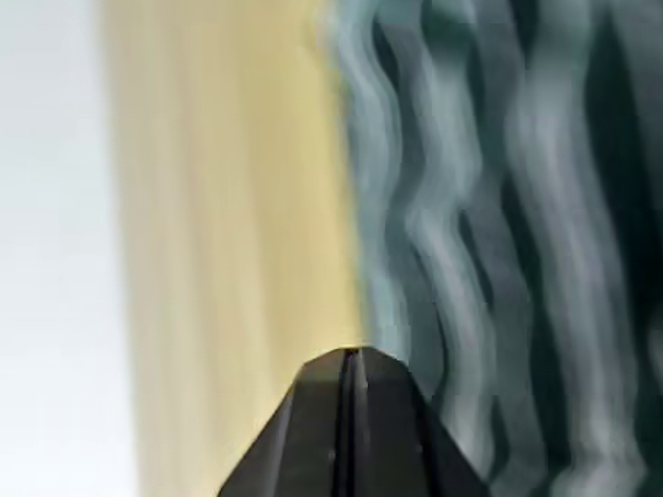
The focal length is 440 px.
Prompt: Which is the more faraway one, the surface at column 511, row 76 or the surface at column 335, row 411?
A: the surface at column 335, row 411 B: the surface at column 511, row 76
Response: B: the surface at column 511, row 76

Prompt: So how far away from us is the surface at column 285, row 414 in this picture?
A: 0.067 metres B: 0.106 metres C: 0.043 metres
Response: A: 0.067 metres

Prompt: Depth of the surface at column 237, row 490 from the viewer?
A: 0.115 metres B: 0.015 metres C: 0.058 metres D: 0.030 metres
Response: C: 0.058 metres

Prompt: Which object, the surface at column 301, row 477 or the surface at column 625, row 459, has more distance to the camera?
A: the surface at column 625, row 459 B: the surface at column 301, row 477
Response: A: the surface at column 625, row 459

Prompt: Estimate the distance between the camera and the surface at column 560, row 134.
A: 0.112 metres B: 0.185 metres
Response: A: 0.112 metres

